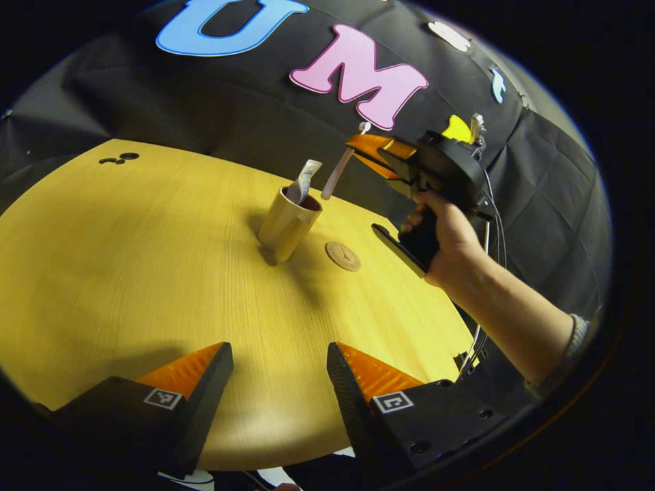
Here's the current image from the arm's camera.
> what depth is the spot at pixel (142, 169) at
about 320 mm
> How far off is the spot at pixel (273, 168) from whoever took this picture?
about 619 mm
> what is distance of the spot at pixel (261, 309) to the camera
about 258 mm
> How far off is the spot at pixel (215, 191) from whoever took this picture?
about 403 mm
> Tell me by how much the spot at pixel (216, 99) is farther from the camera than the spot at pixel (398, 365).
about 70 mm
> distance the spot at pixel (215, 191) and the spot at pixel (398, 365)
about 516 mm
